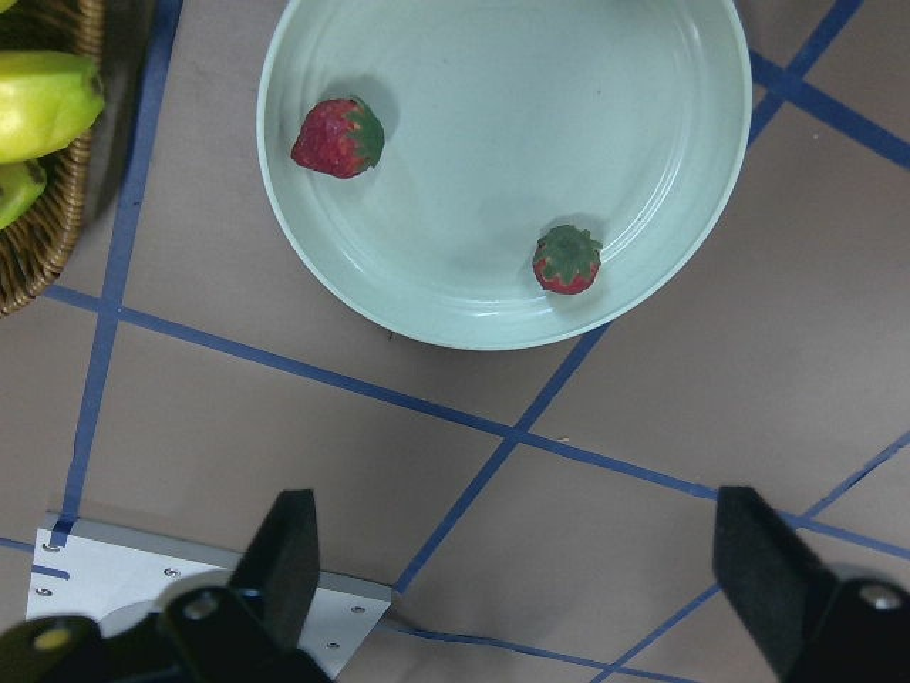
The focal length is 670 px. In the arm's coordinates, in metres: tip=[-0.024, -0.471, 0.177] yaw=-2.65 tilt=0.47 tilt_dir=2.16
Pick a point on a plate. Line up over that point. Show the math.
Plate: at (532, 114)
Going straight down, the gripper lands at: (476, 184)
Gap right in the picture ≈ 0.024 m
Gap up in the picture ≈ 0.030 m
Picture right, in the arm's axes = (cos(yaw), sin(yaw)) = (cos(-2.65), sin(-2.65)) = (-0.882, -0.472)
Picture up, in the arm's axes = (-sin(yaw), cos(yaw)) = (0.472, -0.882)
Move = gap right · picture right + gap up · picture up = 0.024 · (-0.882, -0.472) + 0.030 · (0.472, -0.882) = (-0.007, -0.038) m
New position = tip + move = (-0.024, -0.471) + (-0.007, -0.038) = (-0.031, -0.509) m
Length of the move = √((-0.007)² + (-0.038)²) = 0.039 m
Lined up already (within 0.02 m)? 0.039 ≥ 0.02, so no
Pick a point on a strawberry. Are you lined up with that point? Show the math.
Strawberry: at (339, 143)
Going straight down, the gripper lands at: (476, 184)
Gap right in the picture ≈ -0.053 m
Gap up in the picture ≈ 0.032 m
Picture right, in the arm's axes = (cos(yaw), sin(yaw)) = (cos(-2.65), sin(-2.65)) = (-0.882, -0.472)
Picture up, in the arm's axes = (-sin(yaw), cos(yaw)) = (0.472, -0.882)
Move = gap right · picture right + gap up · picture up = -0.053 · (-0.882, -0.472) + 0.032 · (0.472, -0.882) = (0.062, -0.003) m
New position = tip + move = (-0.024, -0.471) + (0.062, -0.003) = (0.038, -0.474) m
Length of the move = √(0.062² + (-0.003)²) = 0.062 m
Lined up (within 0.02 m)? 0.062 ≥ 0.02, so no
